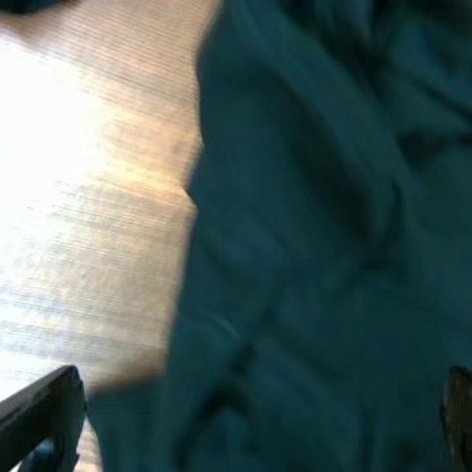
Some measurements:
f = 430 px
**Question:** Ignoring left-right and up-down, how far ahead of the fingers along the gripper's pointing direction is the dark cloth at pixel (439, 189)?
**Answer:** Around 16.3 cm forward.

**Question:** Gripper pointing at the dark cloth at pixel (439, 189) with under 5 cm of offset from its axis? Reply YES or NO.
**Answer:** NO

